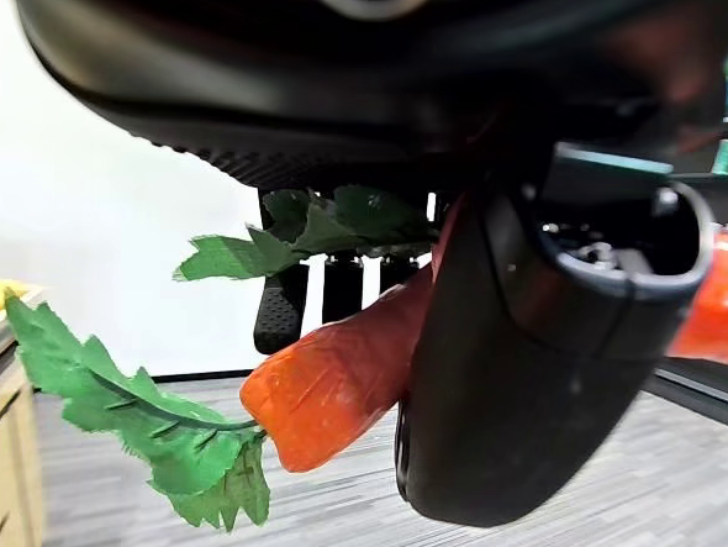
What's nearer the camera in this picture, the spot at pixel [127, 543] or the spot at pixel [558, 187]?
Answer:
The spot at pixel [558, 187], it seems.
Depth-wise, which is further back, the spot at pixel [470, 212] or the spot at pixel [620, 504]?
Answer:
It's the spot at pixel [620, 504].
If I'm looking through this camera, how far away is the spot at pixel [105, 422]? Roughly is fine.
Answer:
About 11 cm.
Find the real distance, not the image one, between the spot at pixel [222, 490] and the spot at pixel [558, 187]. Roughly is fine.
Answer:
The distance is about 12 cm.
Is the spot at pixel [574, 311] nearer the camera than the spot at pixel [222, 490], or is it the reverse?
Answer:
The spot at pixel [574, 311] is closer to the camera.
